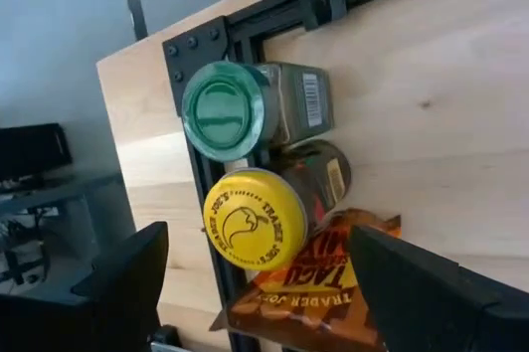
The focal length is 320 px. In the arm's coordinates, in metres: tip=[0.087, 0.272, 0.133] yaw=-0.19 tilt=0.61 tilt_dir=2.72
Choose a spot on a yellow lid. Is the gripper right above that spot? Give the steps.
Yellow lid: at (255, 219)
Where the gripper would land: (296, 209)
Error right in the image ~ -0.015 m
Error up in the image ~ -0.005 m
Image right, in the arm's axes = (cos(yaw), sin(yaw)) = (cos(-0.19), sin(-0.19)) = (0.982, -0.189)
Image up, in the arm's axes = (-sin(yaw), cos(yaw)) = (0.189, 0.982)
Move = error right * image right + error up * image up = -0.015 * (0.982, -0.189) + (-0.005) * (0.189, 0.982) = (-0.016, -0.002) m
New position = tip + move = (0.087, 0.272) + (-0.016, -0.002) = (0.071, 0.270) m
Length of the move = sqrt((-0.016)**2 + (-0.002)**2) = 0.016 m
Lined up (within 0.02 m)? 0.016 < 0.02, so yes
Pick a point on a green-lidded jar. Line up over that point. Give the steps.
Green-lidded jar: at (253, 105)
Where the gripper would land: (296, 209)
Error right in the image ~ -0.018 m
Error up in the image ~ 0.044 m
Image right, in the arm's axes = (cos(yaw), sin(yaw)) = (cos(-0.19), sin(-0.19)) = (0.982, -0.189)
Image up, in the arm's axes = (-sin(yaw), cos(yaw)) = (0.189, 0.982)
Move = error right * image right + error up * image up = -0.018 * (0.982, -0.189) + 0.044 * (0.189, 0.982) = (-0.009, 0.047) m
New position = tip + move = (0.087, 0.272) + (-0.009, 0.047) = (0.078, 0.319) m
Length of the move = sqrt((-0.009)**2 + 0.047**2) = 0.048 m
Lined up before the move (within 0.02 m)? 0.048 >= 0.02, so no
